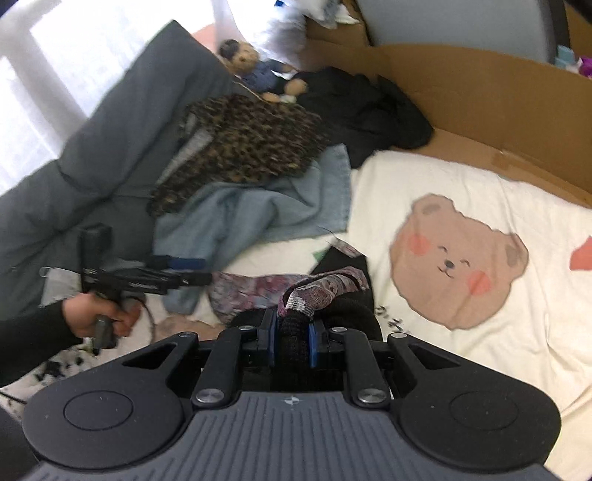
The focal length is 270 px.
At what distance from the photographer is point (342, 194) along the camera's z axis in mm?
516

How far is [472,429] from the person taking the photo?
39 millimetres

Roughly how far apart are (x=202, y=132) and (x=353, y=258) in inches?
18.95

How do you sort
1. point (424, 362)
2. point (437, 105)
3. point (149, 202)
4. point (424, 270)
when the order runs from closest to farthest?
1. point (424, 362)
2. point (424, 270)
3. point (437, 105)
4. point (149, 202)

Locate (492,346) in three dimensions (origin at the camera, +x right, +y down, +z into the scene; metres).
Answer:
(0.238, 0.115, 0.251)

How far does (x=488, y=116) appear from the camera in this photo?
1.372 ft

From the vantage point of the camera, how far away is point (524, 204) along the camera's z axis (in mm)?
330

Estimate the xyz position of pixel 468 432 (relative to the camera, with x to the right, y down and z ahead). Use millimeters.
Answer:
(36, 37, 38)

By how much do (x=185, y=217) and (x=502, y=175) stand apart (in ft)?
2.163

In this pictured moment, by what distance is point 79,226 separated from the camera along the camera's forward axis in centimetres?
57.8

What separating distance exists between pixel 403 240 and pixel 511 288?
0.606ft

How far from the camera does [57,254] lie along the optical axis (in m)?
0.548

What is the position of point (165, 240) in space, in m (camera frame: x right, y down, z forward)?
(-0.309, -0.023, 0.624)

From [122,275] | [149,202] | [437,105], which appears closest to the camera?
[122,275]

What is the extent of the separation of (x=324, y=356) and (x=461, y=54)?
0.603 m

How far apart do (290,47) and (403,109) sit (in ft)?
1.288

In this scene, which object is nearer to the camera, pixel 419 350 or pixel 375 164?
pixel 419 350

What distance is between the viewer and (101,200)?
0.590 metres

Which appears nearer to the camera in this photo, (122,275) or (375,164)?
(122,275)

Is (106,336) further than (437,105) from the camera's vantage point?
No

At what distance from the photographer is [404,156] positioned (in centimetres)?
51.7

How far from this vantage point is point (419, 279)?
354 mm

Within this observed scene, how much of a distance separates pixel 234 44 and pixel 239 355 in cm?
88.5
